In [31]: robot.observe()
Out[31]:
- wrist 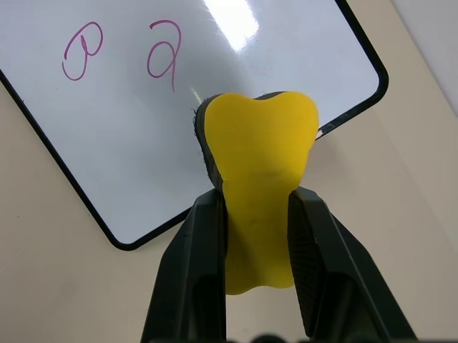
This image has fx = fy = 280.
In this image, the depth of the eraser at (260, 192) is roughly 3.4 inches.
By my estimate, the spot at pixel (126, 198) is 7.3 inches from the camera.
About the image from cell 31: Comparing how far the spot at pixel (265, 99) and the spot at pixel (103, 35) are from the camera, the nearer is the spot at pixel (265, 99).
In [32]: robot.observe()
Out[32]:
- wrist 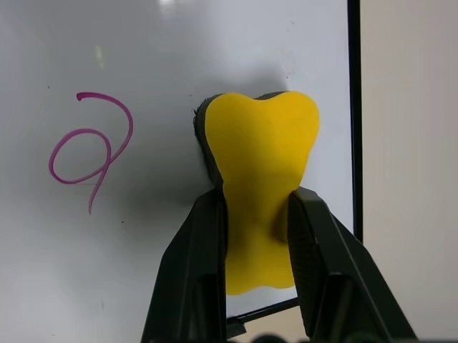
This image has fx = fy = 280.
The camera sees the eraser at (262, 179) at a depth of 3.4 inches.
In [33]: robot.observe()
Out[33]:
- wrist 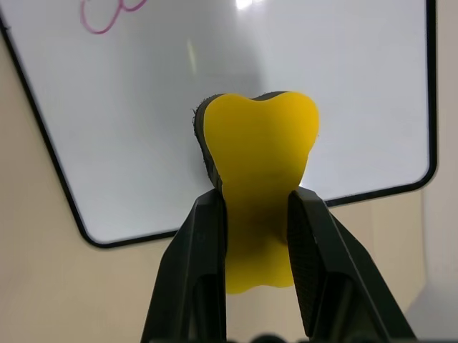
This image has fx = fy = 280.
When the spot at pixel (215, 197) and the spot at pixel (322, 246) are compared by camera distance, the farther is the spot at pixel (215, 197).
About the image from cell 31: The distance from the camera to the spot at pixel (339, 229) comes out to 2.8 inches.
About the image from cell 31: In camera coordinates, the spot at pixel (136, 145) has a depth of 7.1 inches.
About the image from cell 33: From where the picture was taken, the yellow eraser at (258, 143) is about 3.3 inches away.
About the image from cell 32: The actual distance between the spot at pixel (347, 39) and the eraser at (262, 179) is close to 2.7 inches.
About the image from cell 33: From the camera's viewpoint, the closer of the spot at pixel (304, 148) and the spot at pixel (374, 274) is the spot at pixel (374, 274).
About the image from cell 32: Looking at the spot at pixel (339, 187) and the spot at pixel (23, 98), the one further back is the spot at pixel (339, 187).
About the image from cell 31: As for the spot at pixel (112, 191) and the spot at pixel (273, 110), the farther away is the spot at pixel (112, 191).
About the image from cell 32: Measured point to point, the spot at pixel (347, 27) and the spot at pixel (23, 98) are 4.6 inches apart.
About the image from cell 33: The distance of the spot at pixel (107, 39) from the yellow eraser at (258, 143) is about 4.1 inches.
